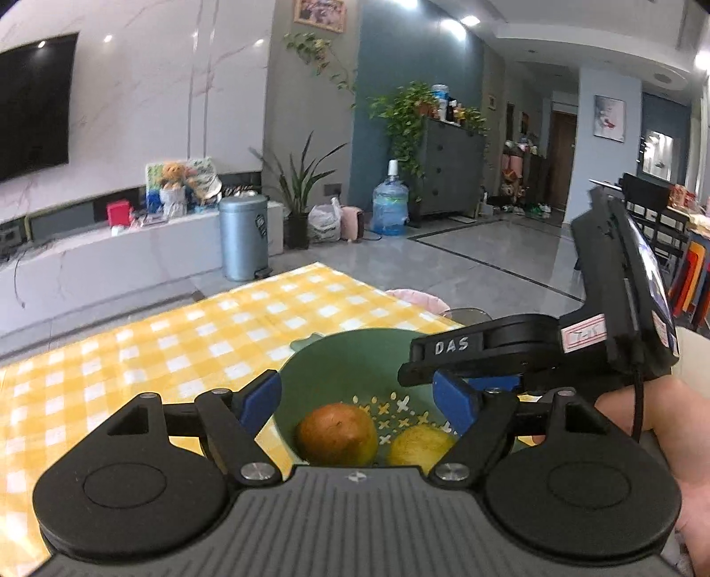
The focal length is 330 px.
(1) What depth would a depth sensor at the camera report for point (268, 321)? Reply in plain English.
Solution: Measured from the camera, point (268, 321) is 48 centimetres away.
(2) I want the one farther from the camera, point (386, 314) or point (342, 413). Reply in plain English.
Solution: From the camera's viewpoint, the farther of point (386, 314) and point (342, 413) is point (386, 314).
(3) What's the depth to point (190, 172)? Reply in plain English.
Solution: The z-distance from the camera to point (190, 172) is 161 centimetres.
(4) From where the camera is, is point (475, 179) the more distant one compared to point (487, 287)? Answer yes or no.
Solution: yes
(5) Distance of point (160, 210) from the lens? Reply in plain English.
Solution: The camera is separated from point (160, 210) by 156 centimetres.
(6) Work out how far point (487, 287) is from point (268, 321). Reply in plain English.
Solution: The direct distance between point (487, 287) and point (268, 321) works out to 154 centimetres.
